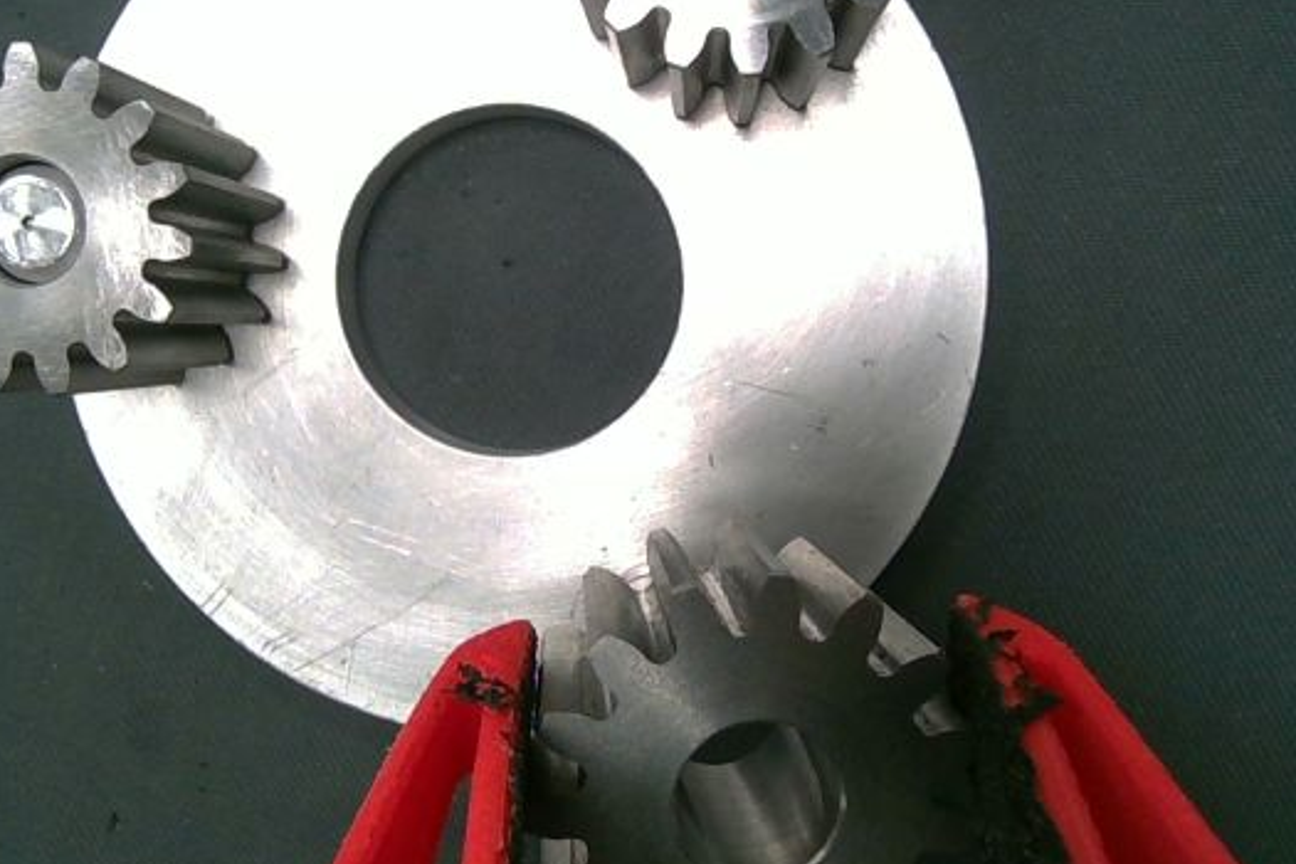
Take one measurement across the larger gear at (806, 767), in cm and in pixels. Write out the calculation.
Physical size: about 3.8 cm
Opposite edges: (537, 753), (956, 775)
Size in the image = sqrt((956 - 537)^2 + (775 - 753)^2) = 420 px
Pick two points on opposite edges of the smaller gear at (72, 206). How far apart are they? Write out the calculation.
Physical size: about 3.9 cm
Opposite edges: (72, 62), (72, 391)
Size in the image = 391 - 62 = 329 px
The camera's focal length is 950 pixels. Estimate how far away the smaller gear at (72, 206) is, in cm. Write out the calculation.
Depth = focal length * physical size / size in the image = 950 * 3.9 / 329 = 11.3 cm
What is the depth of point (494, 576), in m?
0.14
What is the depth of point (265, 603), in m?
0.14
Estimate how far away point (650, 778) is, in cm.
8.5
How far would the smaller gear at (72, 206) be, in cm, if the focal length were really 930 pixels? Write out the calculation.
Depth = focal length * physical size / size in the image = 930 * 3.9 / 329 = 11.0 cm
